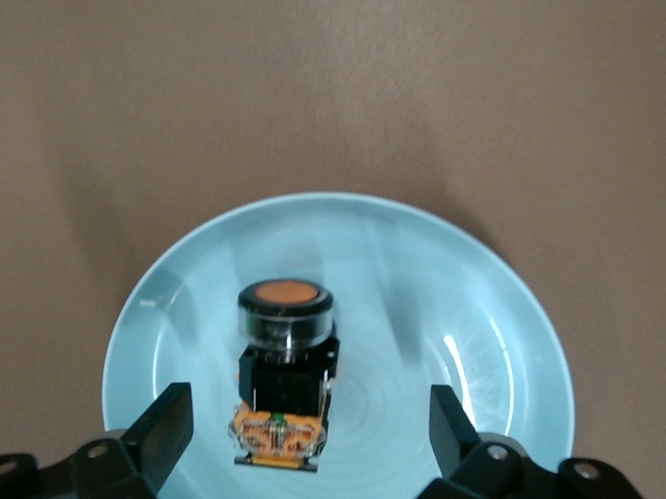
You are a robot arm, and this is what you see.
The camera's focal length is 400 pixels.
Operator: In which lateral direction, left or right, does the blue plate at (433, 311) sit relative to the gripper? Reply in plain English.
Robot: To bring the tool in line with the blue plate at (433, 311), nudge it right.
Operator: How far must the fingertips go to be at the component at (287, 364), in cm? Reply in plain English.
Robot: The distance from the fingertips to the component at (287, 364) is 3.1 cm.
Operator: distance camera the blue plate at (433, 311)
I need it in cm. Reply in plain English.
Robot: The blue plate at (433, 311) sits 16.1 cm from the camera.
Operator: how much up/down does the arm need to go, in the gripper's own frame, to face the blue plate at (433, 311) straight on
I need it in cm. Reply in plain English.
Robot: The vertical component of the blue plate at (433, 311)'s offset from the gripper axis, in the wrist image, is 3.9 cm up.
